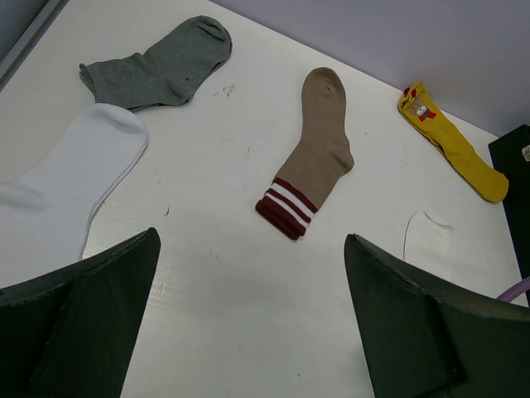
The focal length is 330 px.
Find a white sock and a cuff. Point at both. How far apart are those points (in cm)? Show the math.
White sock: at (429, 248), depth ≈ 50.9 cm
Cuff: at (286, 207), depth ≈ 43.4 cm
Gap in the image plane ≈ 24.1 cm
Depth gap = 50.9 - 43.4 = 7.5 cm
Total distance = sqrt(gap in the image plane^2 + depth gap^2) = sqrt(24.1^2 + 7.5^2) = 25.2 cm
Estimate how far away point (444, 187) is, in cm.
57.5
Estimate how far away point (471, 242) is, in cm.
54.7
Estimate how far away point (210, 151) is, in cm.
43.8
